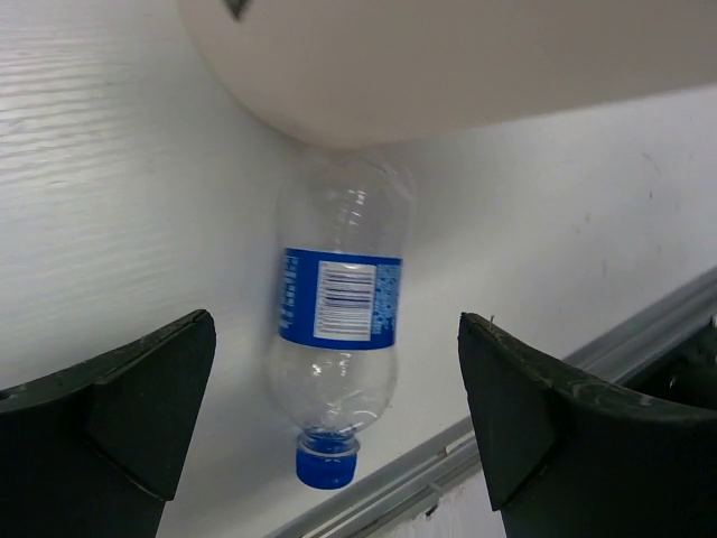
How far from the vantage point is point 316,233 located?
230 mm

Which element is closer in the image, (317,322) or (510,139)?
(317,322)

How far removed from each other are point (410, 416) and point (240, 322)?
0.130 m

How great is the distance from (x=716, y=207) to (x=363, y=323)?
1.615ft

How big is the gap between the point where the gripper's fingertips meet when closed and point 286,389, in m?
0.072

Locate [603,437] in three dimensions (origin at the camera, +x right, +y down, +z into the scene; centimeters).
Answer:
(3.6, 2.4, 6.2)

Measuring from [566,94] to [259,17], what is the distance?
98 mm

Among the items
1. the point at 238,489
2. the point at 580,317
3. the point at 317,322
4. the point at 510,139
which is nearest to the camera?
the point at 317,322

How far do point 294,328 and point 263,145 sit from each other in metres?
0.093

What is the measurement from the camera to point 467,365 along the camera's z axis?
5.37 inches

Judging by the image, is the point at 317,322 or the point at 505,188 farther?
the point at 505,188

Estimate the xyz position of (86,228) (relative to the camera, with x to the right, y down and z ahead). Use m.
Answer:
(-0.111, -0.019, 0.184)

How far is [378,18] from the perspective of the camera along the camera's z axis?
102mm

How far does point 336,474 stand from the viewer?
209 mm

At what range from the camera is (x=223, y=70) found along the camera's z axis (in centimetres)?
19.3

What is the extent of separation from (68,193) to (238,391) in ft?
0.388

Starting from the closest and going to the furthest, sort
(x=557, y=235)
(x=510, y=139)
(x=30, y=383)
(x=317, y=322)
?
(x=30, y=383) < (x=317, y=322) < (x=510, y=139) < (x=557, y=235)

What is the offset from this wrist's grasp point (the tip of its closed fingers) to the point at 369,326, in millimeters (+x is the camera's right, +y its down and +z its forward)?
(14, 7, 44)

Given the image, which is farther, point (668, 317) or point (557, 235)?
point (668, 317)

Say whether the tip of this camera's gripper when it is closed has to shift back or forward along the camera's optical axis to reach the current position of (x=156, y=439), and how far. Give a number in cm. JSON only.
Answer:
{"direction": "back", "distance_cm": 4.2}

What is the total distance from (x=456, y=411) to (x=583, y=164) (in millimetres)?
221

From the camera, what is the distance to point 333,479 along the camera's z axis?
20.9 cm

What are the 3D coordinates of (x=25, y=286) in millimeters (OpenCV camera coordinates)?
(-131, 5, 175)

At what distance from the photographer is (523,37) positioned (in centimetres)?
8.7

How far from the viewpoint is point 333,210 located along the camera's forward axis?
0.234 metres

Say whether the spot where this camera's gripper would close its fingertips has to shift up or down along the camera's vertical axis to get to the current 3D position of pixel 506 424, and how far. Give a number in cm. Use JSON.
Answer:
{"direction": "down", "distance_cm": 1.8}

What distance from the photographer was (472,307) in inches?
11.86
